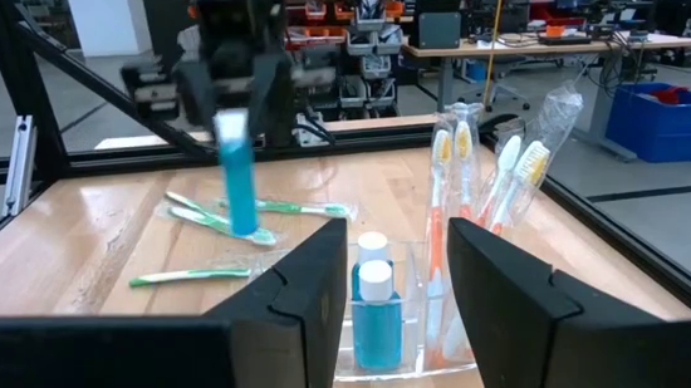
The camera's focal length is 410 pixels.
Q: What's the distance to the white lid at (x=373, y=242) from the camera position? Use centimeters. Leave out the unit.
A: 30.5
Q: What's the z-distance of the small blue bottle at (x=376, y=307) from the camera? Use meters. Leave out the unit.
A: 0.278
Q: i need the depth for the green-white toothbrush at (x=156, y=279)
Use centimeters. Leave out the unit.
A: 41.3
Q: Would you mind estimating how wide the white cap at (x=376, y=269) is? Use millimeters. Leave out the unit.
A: 22
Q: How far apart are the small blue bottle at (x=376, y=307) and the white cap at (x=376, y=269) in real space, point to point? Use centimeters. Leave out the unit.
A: 2.5
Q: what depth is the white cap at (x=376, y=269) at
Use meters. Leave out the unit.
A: 0.283
